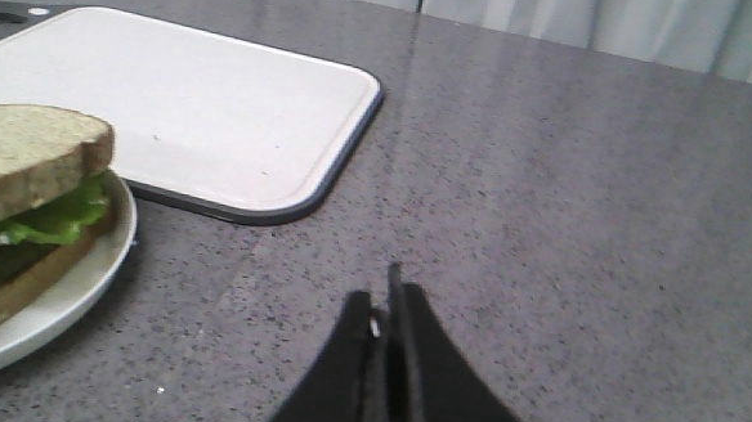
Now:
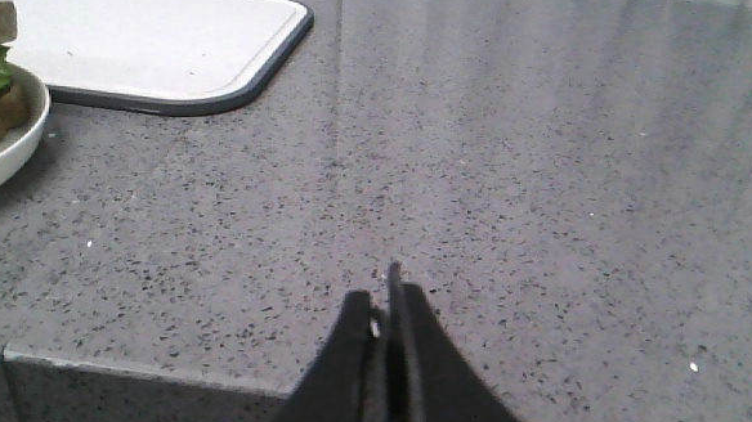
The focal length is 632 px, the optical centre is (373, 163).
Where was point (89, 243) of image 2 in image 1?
[160, 390]
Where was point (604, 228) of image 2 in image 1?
[641, 417]
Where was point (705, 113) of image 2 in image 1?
out of view
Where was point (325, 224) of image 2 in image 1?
hidden
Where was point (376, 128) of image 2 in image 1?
[431, 254]
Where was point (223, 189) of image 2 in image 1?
[282, 328]
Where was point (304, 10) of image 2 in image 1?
[376, 86]
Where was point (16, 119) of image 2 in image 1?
[103, 226]
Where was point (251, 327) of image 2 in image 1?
out of view
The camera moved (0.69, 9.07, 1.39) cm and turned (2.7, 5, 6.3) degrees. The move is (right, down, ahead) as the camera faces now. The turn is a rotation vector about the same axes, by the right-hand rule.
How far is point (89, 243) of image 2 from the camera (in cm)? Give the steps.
Same point in image 1: (160, 390)
Lens distortion: small
Corrected for the turn = (160, 390) rotated by (-2.7, -5, -6.3) degrees = (121, 459)
Parallax in y = 459 - 243 = 216 px
Pixels from centre = 459 - 163 = 296 px
Depth = (focal length * move down - pixels from centre * move ahead) / parallax = (632 * 9.07 - 296 * 1.39) / 216 = (5732.24 - 411.44) / 216 = 5320.8 / 216 = 24.6 cm
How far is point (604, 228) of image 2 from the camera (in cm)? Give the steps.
Same point in image 1: (641, 417)
Lens distortion: small
Corrected for the turn = (641, 417) rotated by (-2.7, -5, -6.3) degrees = (610, 415)
Parallax in y = 415 - 228 = 187 px
Pixels from centre = 415 - 163 = 252 px
Depth = (focal length * move down - pixels from centre * move ahead) / parallax = (632 * 9.07 - 252 * 1.39) / 187 = (5732.24 - 350.28) / 187 = 5381.96 / 187 = 28.8 cm
